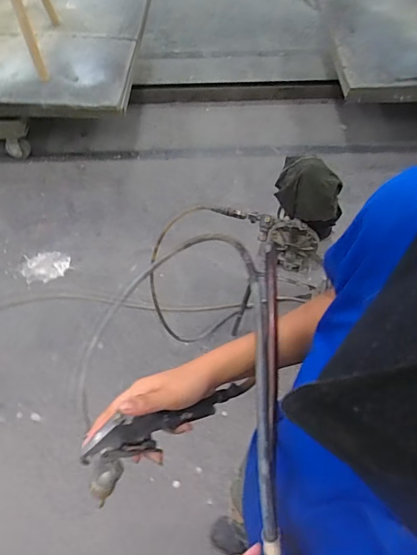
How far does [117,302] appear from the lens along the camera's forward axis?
1.721 metres

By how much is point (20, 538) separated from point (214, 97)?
215.8cm

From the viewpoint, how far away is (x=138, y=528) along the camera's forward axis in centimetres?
135.1

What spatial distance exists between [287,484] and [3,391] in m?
1.393

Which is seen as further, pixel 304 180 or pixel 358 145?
pixel 358 145

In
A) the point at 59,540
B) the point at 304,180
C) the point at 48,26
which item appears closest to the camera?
the point at 304,180

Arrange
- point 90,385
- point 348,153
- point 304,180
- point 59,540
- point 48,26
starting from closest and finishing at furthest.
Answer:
point 304,180 < point 59,540 < point 90,385 < point 48,26 < point 348,153

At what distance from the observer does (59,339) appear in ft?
5.511

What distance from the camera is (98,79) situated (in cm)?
189.6

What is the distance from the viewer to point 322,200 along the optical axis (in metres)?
1.122

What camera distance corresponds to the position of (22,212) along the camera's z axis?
198.8cm

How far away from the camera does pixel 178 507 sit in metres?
1.362

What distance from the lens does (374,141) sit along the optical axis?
7.876 ft

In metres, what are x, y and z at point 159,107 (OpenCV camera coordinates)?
(-0.263, -0.913, 2.369)

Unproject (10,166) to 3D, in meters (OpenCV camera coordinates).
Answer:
(-0.944, -0.531, 2.117)

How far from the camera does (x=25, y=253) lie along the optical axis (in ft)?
6.075

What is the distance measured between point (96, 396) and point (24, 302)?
50.1cm

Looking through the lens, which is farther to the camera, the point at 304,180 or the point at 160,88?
the point at 160,88

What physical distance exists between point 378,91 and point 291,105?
0.598 m

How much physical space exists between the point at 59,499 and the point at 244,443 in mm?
604

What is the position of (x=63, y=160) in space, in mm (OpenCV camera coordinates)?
(-706, -569, 2151)

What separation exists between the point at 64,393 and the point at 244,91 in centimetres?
184.5
